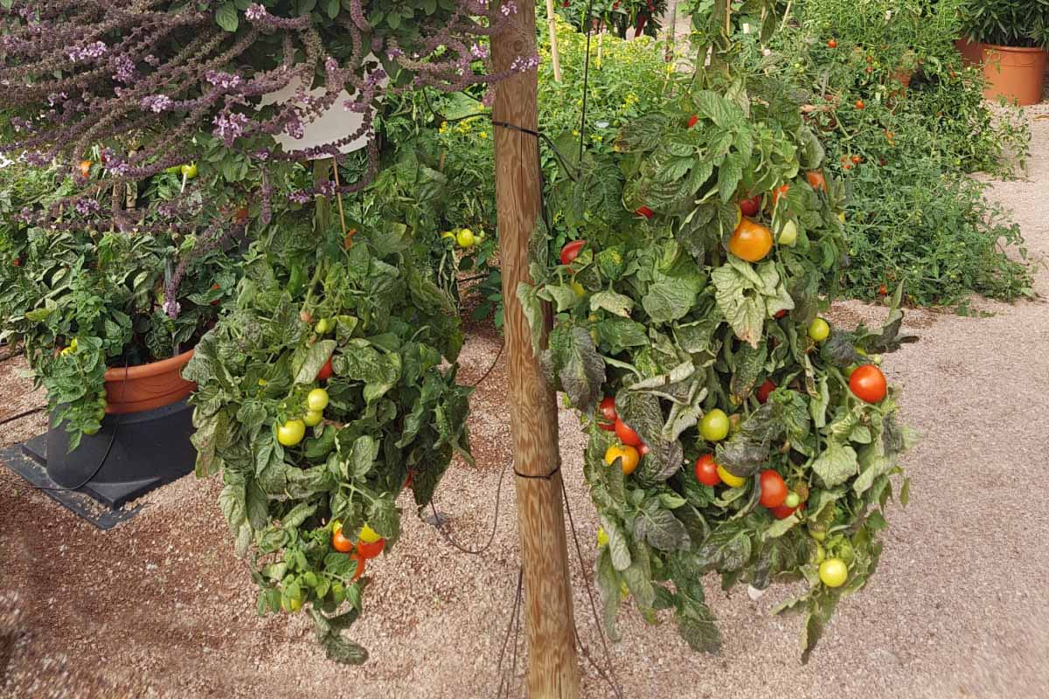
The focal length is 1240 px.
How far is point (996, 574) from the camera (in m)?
3.11
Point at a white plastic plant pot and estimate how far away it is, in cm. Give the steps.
Position in the image: (326, 121)
Edges: (260, 107), (374, 114)
Size in pixels = √((374 - 260)² + (114 - 107)²) = 114 px
Actual size ≈ 18.3 cm
Distance from the camera = focal length × actual size / size in pixels = 1240 × 18.3 / 114 = 199.1 cm
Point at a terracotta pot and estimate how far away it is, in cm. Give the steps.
Position in the image: (147, 385)
Edges: (106, 397), (192, 357)
Size in pixels = √((192 - 106)² + (397 - 357)²) = 95 px
Actual size ≈ 27.0 cm
Distance from the camera = focal length × actual size / size in pixels = 1240 × 27.0 / 95 = 352.4 cm
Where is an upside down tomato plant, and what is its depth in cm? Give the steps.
Position in the image: (719, 364)
Edges: (686, 96), (803, 654)
Size in pixels = √((803 - 686)² + (654 - 96)²) = 570 px
Actual size ≈ 91.6 cm
Distance from the camera = focal length × actual size / size in pixels = 1240 × 91.6 / 570 = 199.3 cm
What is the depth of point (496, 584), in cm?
312.1
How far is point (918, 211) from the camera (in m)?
4.71
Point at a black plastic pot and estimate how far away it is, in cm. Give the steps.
Position in the image: (121, 455)
Edges: (47, 467), (190, 442)
Size in pixels = √((190 - 47)² + (467 - 442)²) = 145 px
Actual size ≈ 42.0 cm
Distance from the camera = focal length × actual size / size in pixels = 1240 × 42.0 / 145 = 359.2 cm
